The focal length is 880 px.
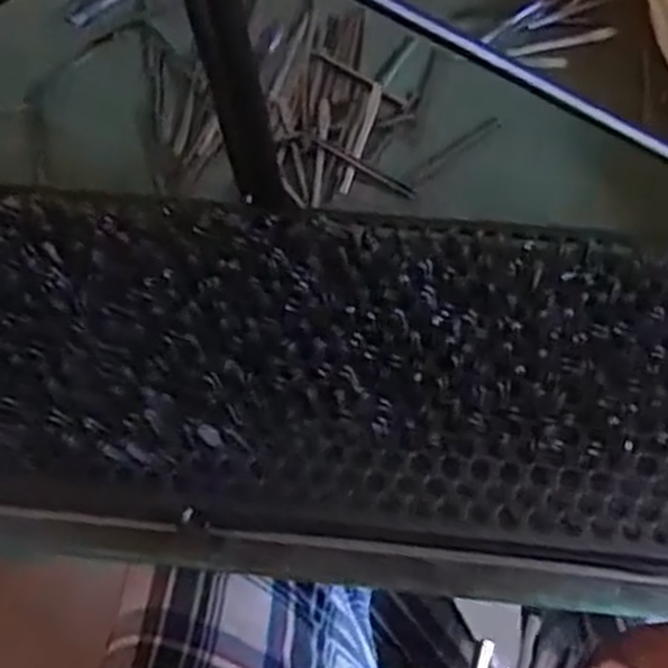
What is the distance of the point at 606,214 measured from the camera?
47.8 cm

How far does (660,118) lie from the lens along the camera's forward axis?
48.7 cm

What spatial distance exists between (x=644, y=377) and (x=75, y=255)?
24.6 cm

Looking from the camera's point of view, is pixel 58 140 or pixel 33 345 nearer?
pixel 33 345

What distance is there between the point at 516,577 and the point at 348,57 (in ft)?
1.00

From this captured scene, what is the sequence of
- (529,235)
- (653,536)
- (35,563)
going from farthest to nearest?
(35,563)
(529,235)
(653,536)

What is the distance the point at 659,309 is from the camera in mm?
355

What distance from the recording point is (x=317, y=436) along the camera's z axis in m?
0.36

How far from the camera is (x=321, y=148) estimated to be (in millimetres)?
486

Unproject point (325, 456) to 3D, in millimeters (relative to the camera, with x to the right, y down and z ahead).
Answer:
(-3, 49, 358)

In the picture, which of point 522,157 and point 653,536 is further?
point 522,157

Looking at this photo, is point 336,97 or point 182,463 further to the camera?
point 336,97

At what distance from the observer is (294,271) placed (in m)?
0.38

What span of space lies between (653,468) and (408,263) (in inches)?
5.09

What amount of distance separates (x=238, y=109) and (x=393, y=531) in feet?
0.59

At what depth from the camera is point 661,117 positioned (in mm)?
486

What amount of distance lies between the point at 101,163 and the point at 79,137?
23 mm

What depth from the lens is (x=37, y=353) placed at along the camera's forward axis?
366 millimetres

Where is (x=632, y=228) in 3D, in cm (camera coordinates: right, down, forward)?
(16.5, -5.8, 47.4)

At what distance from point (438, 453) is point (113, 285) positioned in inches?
6.05

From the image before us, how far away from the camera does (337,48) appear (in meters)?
0.52

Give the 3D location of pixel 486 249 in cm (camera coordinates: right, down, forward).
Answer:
(6.6, -3.7, 37.7)

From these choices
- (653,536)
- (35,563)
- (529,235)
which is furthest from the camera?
(35,563)
